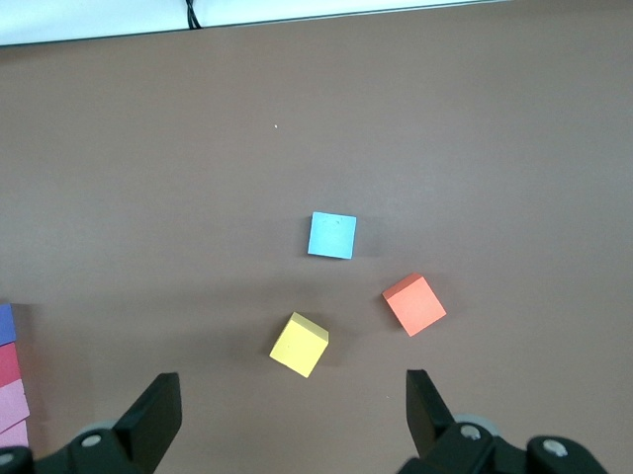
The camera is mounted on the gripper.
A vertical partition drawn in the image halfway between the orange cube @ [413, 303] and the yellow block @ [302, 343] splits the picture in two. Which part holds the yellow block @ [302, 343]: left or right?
left
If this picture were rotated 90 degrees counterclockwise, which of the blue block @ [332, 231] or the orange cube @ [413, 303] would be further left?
the blue block
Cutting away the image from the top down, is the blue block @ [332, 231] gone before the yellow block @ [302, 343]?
yes
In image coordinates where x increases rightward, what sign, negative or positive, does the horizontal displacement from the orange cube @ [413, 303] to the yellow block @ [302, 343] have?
negative
